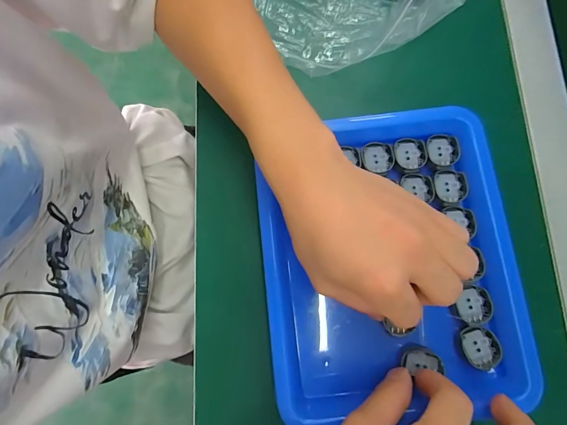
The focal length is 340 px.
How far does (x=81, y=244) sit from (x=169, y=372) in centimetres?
74.5

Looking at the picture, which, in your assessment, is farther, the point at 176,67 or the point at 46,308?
the point at 176,67

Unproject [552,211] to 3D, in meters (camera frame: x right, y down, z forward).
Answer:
(0.235, -0.001, 0.294)

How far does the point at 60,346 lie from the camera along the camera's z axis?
9.84 inches

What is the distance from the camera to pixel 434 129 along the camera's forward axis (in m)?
0.27

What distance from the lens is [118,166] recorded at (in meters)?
0.32

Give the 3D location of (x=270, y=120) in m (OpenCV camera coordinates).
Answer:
(-0.008, -0.056, 0.202)

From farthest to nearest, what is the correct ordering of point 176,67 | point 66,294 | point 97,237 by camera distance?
point 176,67 > point 97,237 > point 66,294

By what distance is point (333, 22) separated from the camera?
0.32 metres

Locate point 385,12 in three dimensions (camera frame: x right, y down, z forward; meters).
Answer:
(0.097, -0.191, 0.320)

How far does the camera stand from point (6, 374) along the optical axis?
7.98 inches

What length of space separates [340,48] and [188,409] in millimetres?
952

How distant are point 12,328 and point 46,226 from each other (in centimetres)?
6.8

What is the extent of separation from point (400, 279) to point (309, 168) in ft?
0.26

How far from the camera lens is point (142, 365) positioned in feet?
1.38

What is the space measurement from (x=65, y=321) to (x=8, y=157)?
129 millimetres

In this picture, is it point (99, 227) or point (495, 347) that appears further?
point (99, 227)

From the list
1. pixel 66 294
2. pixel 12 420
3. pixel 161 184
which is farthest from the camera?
pixel 161 184

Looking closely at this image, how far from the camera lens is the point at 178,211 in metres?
0.39

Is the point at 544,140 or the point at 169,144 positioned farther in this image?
the point at 169,144

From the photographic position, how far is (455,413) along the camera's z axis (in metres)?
0.18

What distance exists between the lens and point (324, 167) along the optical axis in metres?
0.20

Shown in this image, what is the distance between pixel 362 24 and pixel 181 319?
36.4 cm
